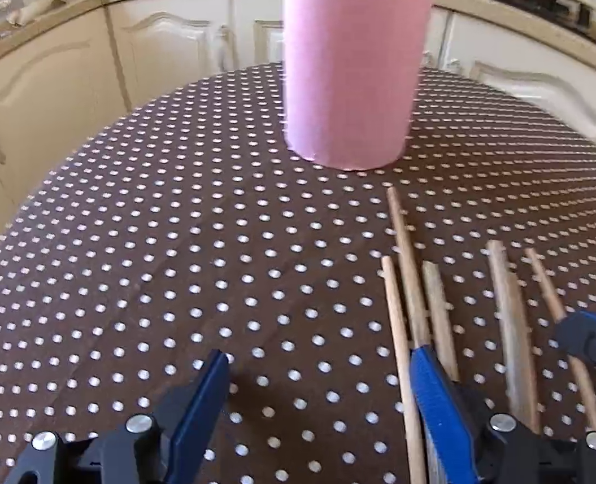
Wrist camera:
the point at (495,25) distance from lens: 0.40 m
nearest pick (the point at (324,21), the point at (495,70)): the point at (324,21)
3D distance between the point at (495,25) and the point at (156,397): 0.61 m
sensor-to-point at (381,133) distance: 0.19 m
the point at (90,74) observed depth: 0.72 m
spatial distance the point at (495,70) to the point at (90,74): 0.92 m
